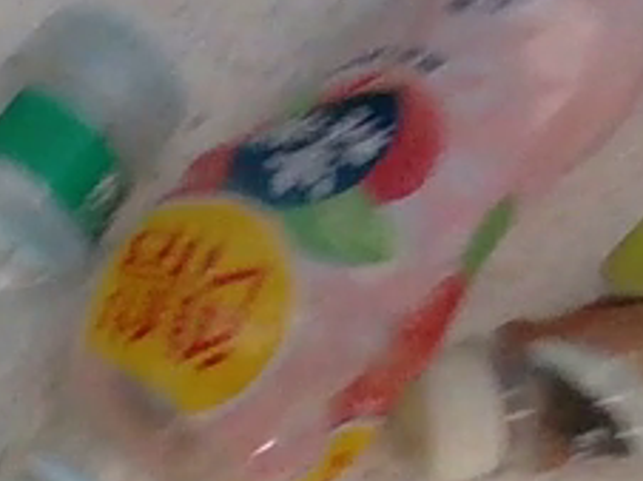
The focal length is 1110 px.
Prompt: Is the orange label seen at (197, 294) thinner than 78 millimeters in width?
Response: yes

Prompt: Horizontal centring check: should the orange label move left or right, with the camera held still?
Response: right

